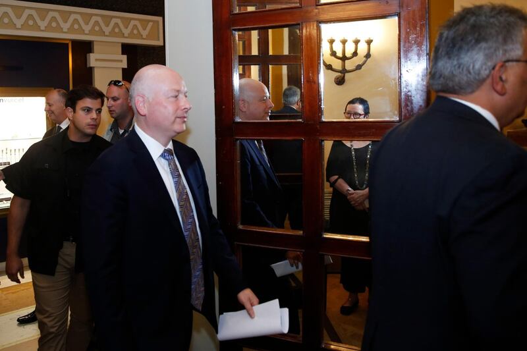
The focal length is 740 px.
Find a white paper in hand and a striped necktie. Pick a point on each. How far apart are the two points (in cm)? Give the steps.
White paper in hand: at (255, 324), depth ≈ 240.2 cm
Striped necktie: at (188, 230), depth ≈ 244.4 cm
Offset in the image plane ≈ 37.7 cm
Depth offset = 244.4 - 240.2 = 4.2 cm
Straight-line distance = sqrt(offset in the image plane^2 + depth offset^2) = sqrt(37.7^2 + 4.2^2) = 37.9 cm
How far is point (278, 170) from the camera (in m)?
2.627
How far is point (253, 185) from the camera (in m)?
2.709
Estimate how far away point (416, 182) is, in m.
1.837
